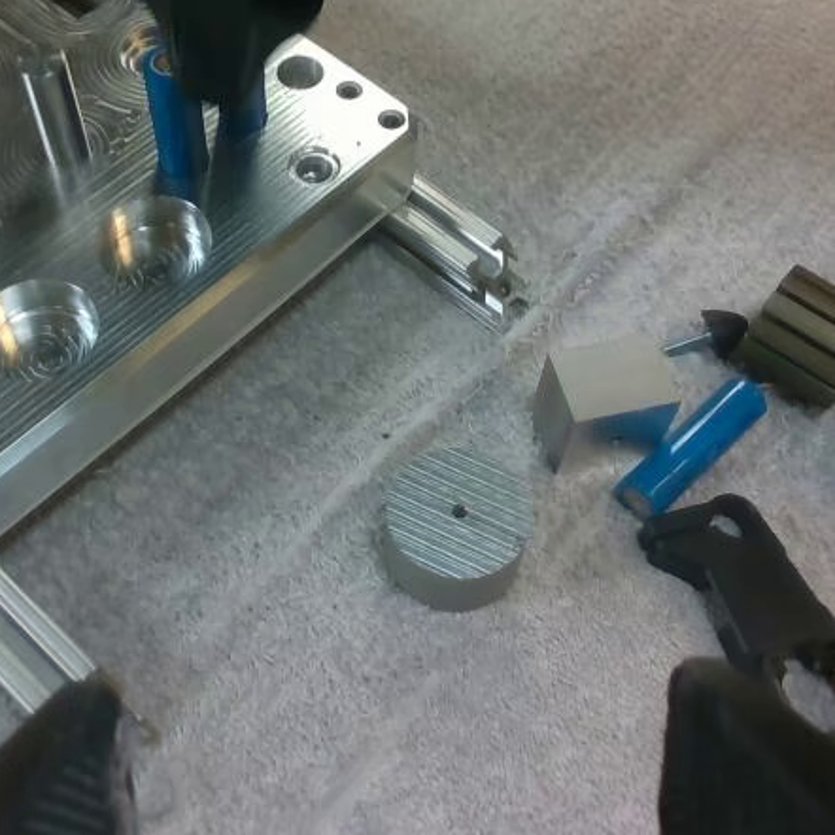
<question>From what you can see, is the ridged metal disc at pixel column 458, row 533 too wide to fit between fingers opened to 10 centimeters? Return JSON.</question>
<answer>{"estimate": false}</answer>
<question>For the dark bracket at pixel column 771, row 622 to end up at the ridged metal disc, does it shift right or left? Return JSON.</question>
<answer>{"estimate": "left"}</answer>
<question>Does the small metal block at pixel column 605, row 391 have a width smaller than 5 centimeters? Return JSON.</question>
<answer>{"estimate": true}</answer>
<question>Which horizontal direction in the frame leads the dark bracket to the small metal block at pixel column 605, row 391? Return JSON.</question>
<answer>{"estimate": "left"}</answer>
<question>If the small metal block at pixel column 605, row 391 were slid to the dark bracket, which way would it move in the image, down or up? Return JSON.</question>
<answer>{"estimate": "down"}</answer>
